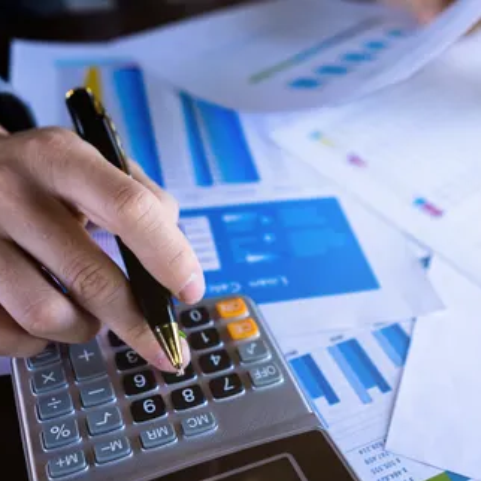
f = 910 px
Work out how far the pen is from the camera's viewpoint. Give it in cm. Digits only.
Answer: 39.3
So how long's the pen? Give it in cm. Digits only.
Answer: 13.0
